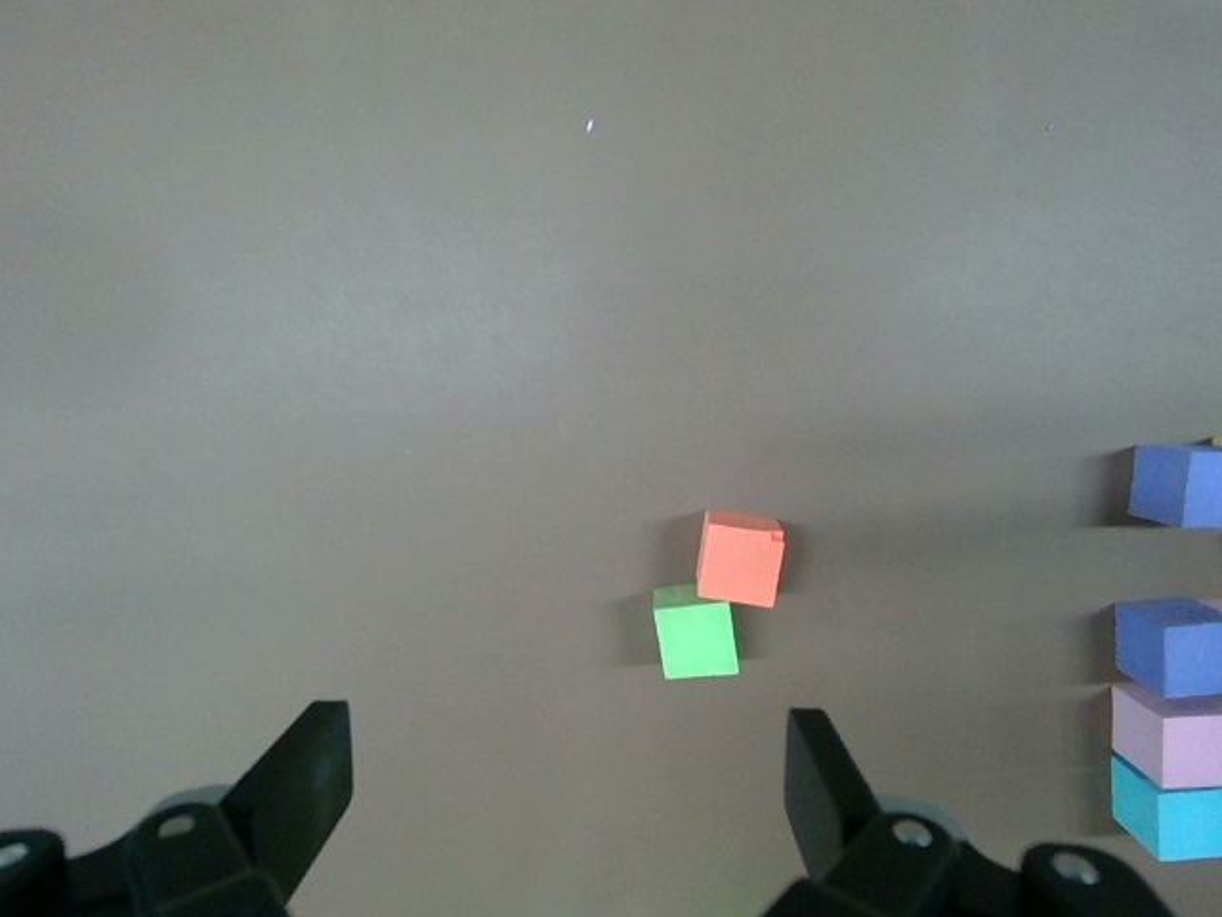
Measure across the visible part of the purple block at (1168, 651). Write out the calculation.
Physical size ≈ 8.2 cm
Edge pixels: (1168, 598), (1168, 696)
Size in the image = 696 - 598 = 98 px
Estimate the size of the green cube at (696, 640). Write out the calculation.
Physical size ≈ 7.2 cm
Edge pixels: (688, 585), (701, 674)
Size in the image = √((701 - 688)² + (674 - 585)²) = 90 px
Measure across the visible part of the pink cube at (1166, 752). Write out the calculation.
Physical size ≈ 6.8 cm
Edge pixels: (1166, 700), (1166, 788)
Size in the image = 788 - 700 = 88 px
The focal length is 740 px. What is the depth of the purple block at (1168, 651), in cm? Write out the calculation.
Distance = focal length · physical size / size in the image = 740 · 8.2 / 98 = 61.9 cm
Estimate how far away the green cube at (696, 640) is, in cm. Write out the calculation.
Distance = focal length · physical size / size in the image = 740 · 7.2 / 90 = 59.2 cm
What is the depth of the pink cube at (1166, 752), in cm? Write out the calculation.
Distance = focal length · physical size / size in the image = 740 · 6.8 / 88 = 57.2 cm
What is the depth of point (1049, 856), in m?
0.10
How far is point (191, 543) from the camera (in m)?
0.66
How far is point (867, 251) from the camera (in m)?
0.59
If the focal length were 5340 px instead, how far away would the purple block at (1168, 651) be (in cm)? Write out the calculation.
Distance = focal length · physical size / size in the image = 5340 · 8.2 / 98 = 446.8 cm
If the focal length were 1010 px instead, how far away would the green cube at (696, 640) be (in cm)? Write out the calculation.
Distance = focal length · physical size / size in the image = 1010 · 7.2 / 90 = 80.8 cm
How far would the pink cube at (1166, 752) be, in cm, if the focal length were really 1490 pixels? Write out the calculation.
Distance = focal length · physical size / size in the image = 1490 · 6.8 / 88 = 115.1 cm
